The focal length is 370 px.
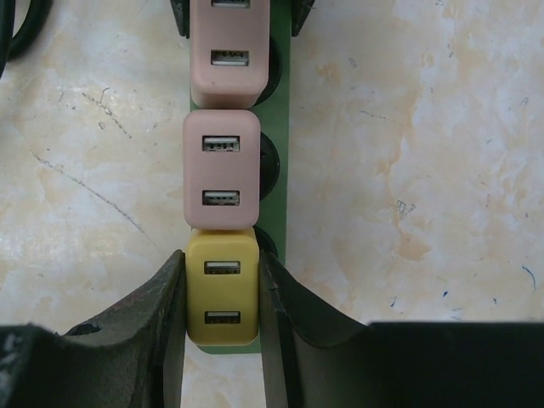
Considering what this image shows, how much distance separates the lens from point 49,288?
18.5cm

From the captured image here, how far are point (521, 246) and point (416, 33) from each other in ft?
0.480

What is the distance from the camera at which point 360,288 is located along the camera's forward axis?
22.3 centimetres

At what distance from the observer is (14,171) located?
174mm

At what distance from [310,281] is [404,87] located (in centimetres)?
12.2

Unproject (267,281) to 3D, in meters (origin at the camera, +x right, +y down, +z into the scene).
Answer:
(-0.002, 0.023, 0.108)

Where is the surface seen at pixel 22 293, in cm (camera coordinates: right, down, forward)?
(-13.3, 4.8, 18.2)

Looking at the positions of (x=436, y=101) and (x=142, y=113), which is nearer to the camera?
(x=142, y=113)

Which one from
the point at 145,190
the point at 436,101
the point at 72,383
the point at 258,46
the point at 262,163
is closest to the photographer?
the point at 72,383

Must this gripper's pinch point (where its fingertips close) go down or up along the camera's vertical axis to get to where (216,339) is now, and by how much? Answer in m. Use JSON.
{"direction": "down", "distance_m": 0.026}

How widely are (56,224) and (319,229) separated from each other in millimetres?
143

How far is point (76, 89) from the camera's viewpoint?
0.176 m

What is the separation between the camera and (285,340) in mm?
74

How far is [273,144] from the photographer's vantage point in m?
0.170

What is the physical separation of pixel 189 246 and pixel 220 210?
0.017 meters

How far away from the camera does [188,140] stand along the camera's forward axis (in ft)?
0.388

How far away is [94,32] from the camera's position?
174 mm

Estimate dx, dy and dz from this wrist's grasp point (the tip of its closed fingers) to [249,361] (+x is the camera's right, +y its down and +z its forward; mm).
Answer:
(5, 71, 67)

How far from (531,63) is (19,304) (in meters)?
0.319

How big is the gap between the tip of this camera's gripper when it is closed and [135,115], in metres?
0.092

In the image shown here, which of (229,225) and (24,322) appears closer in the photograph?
(229,225)

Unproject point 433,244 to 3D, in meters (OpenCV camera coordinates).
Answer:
(0.096, 0.024, 0.229)

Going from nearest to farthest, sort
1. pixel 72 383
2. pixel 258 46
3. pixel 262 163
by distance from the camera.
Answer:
pixel 72 383, pixel 258 46, pixel 262 163

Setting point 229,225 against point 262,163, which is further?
point 262,163

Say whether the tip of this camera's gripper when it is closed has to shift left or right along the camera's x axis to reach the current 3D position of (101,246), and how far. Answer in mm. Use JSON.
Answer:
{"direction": "left", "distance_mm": 73}

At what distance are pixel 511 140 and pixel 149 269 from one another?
224mm

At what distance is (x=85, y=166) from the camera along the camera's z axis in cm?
18.1
